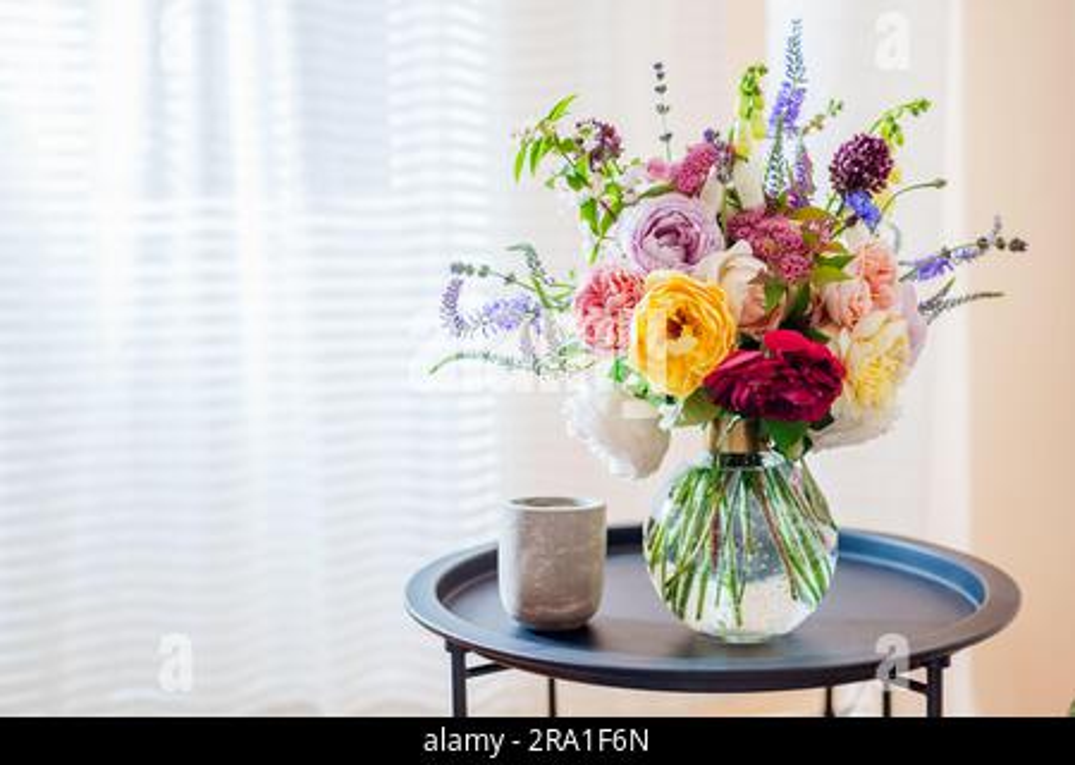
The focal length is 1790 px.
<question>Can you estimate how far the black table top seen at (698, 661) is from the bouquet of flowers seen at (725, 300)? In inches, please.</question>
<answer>10.4 in</answer>
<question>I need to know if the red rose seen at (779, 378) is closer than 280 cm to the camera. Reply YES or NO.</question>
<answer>YES</answer>
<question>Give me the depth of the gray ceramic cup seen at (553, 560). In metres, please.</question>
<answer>1.358 m</answer>
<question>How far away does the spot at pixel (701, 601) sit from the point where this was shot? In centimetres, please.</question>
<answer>133.7 cm</answer>
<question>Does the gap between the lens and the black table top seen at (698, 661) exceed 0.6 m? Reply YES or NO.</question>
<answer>YES</answer>
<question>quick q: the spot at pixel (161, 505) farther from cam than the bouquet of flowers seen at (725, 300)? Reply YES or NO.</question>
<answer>YES</answer>
